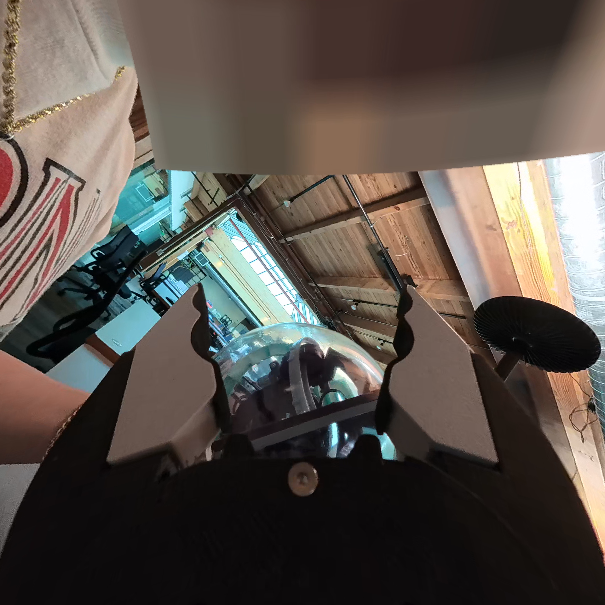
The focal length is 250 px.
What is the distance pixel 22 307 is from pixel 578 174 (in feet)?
6.250

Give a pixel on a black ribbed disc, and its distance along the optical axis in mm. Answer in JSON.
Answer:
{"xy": [537, 334], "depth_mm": 991}

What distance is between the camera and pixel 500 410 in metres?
0.067

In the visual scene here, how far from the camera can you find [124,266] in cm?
318.5

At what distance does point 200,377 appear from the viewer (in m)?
0.075

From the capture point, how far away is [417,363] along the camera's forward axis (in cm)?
8.0

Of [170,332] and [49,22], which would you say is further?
[49,22]

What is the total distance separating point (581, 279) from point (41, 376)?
222.6cm

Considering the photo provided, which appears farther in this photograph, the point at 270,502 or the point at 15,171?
the point at 15,171

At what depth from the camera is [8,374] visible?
0.223 metres

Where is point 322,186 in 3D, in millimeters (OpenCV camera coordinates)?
(309, -1768, 3853)

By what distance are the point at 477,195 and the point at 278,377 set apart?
221.1cm

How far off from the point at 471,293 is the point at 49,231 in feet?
8.586

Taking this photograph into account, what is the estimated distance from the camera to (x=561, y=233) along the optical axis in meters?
1.404

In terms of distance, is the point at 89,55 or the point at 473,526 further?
the point at 89,55

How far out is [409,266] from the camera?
3.632m

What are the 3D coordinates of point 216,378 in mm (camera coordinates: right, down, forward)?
(-25, 22, 75)

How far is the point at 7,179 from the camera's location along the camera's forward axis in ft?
0.471
